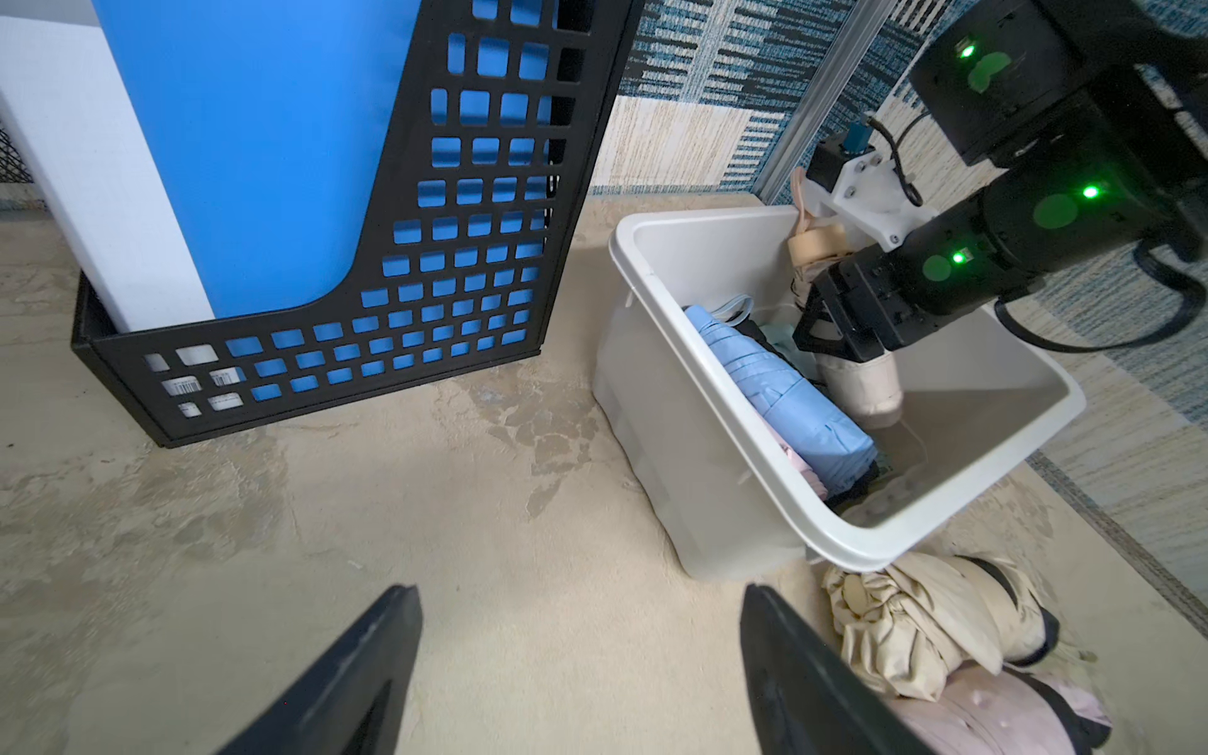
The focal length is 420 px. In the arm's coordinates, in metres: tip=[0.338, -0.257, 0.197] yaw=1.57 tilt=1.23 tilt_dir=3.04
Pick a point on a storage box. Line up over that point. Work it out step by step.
Storage box: pixel (654, 418)
Going straight down, the gripper lands at: (501, 706)
Offset right in the picture ≈ 0.073 m
Offset up in the picture ≈ 0.133 m
Picture right, in the arm's axes = (cos(yaw), sin(yaw)) = (cos(1.57), sin(1.57)) = (0.001, 1.000)
Picture up, in the arm's axes = (-sin(yaw), cos(yaw)) = (-1.000, 0.001)
Move = offset right · picture right + offset up · picture up = 0.073 · (0.001, 1.000) + 0.133 · (-1.000, 0.001) = (-0.133, 0.073) m
New position = tip + move = (0.338, -0.257) + (-0.133, 0.073) = (0.205, -0.184) m
Distance to move = √((-0.133)² + 0.073²) = 0.152 m
Lined up before the move (within 0.02 m)? 0.152 ≥ 0.02, so no
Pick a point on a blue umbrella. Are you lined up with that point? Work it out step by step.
Blue umbrella: pixel (784, 392)
Going straight down, the gripper lands at: (501, 706)
Offset right in the picture ≈ 0.160 m
Offset up in the picture ≈ 0.152 m
Picture right, in the arm's axes = (cos(yaw), sin(yaw)) = (cos(1.57), sin(1.57)) = (0.001, 1.000)
Picture up, in the arm's axes = (-sin(yaw), cos(yaw)) = (-1.000, 0.001)
Move = offset right · picture right + offset up · picture up = 0.160 · (0.001, 1.000) + 0.152 · (-1.000, 0.001) = (-0.152, 0.160) m
New position = tip + move = (0.338, -0.257) + (-0.152, 0.160) = (0.186, -0.097) m
Distance to move = √((-0.152)² + 0.160²) = 0.221 m
Lined up (within 0.02 m)? 0.221 ≥ 0.02, so no
